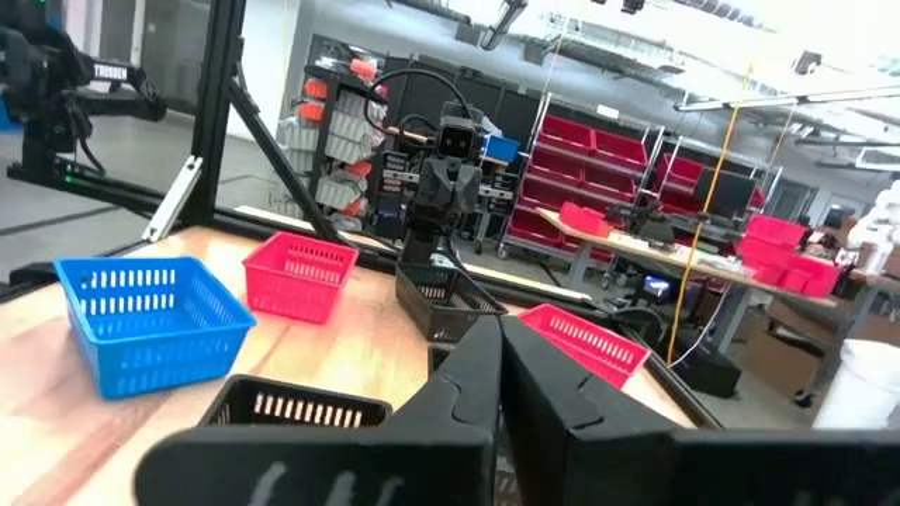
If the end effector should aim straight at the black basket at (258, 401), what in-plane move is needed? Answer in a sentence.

The move is 0.143 m to the left and 0.144 m down.

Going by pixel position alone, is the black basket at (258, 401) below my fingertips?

Yes.

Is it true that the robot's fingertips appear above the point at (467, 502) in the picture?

Yes.

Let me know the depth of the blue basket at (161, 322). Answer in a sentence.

It's roughly 0.429 m from the lens.

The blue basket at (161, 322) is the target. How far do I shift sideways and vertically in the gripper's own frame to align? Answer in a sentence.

To line the gripper up with the blue basket at (161, 322) in its own frame, it should move 0.288 m to the left and 0.154 m down.

